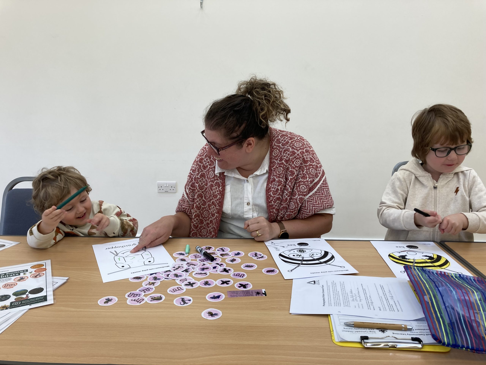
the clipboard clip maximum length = 4.5 inches
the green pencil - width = 0.4 inches
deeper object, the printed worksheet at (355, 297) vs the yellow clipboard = the printed worksheet
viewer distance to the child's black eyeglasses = 53.9 inches
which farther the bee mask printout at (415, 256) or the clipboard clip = the bee mask printout
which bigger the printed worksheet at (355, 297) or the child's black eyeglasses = the printed worksheet
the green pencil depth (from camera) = 49.8 inches
